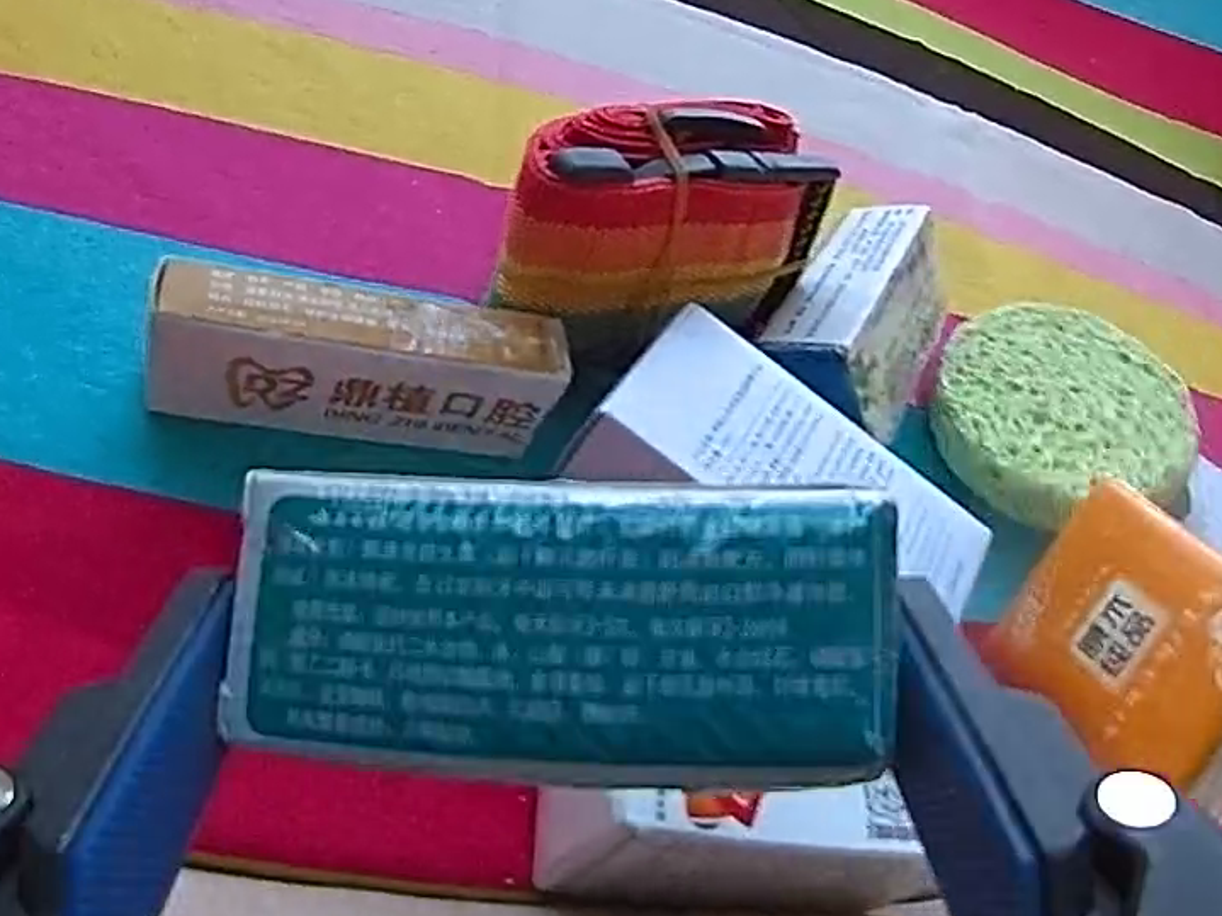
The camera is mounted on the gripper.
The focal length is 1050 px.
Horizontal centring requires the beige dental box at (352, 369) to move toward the right.
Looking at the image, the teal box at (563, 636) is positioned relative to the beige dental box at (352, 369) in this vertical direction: down.
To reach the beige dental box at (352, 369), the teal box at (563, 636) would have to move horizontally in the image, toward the left.
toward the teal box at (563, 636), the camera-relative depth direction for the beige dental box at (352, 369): closer
